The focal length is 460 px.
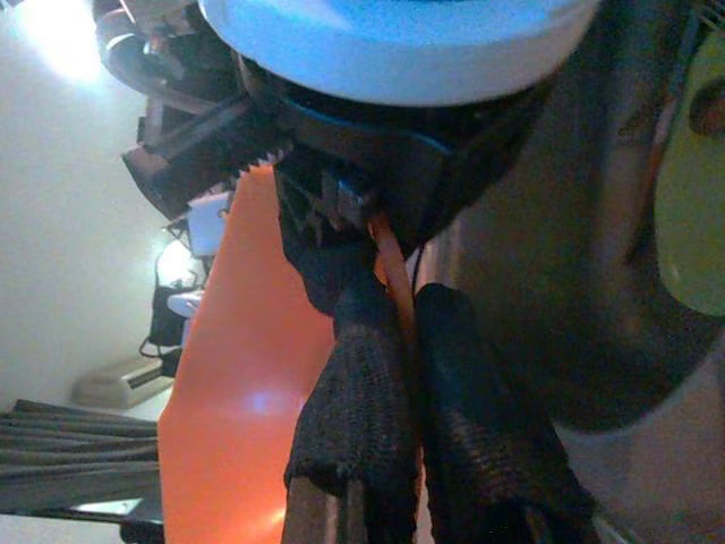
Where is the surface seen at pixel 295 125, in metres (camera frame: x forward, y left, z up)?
(0.085, 0.013, 0.029)

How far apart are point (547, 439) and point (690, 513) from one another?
3.69 inches

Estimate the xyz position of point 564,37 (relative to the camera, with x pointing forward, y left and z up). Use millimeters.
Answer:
(67, -30, 36)

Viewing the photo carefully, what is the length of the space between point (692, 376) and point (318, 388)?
114mm

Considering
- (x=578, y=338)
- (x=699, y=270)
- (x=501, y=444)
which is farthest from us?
(x=578, y=338)

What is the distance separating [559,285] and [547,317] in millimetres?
38

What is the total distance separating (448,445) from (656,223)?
0.421m

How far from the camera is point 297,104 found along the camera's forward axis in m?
0.080

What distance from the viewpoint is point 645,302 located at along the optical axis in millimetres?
394

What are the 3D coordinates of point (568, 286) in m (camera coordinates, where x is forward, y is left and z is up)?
(0.432, -0.194, -0.006)

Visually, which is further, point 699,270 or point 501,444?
point 699,270

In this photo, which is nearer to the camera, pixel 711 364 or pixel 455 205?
pixel 455 205

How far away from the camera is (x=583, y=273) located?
0.431 meters

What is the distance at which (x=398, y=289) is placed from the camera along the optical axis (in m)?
0.091

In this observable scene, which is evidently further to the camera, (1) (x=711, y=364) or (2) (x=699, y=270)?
(2) (x=699, y=270)

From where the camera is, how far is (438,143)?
0.075 metres

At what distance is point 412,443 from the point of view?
0.060m

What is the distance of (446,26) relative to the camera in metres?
0.062

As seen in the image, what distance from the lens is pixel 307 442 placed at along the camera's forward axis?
6.0 centimetres

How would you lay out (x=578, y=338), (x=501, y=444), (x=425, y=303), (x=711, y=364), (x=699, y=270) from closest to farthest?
(x=501, y=444) → (x=425, y=303) → (x=711, y=364) → (x=699, y=270) → (x=578, y=338)

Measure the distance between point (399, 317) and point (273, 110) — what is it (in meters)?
0.046

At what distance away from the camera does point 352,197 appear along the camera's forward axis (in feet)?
0.294
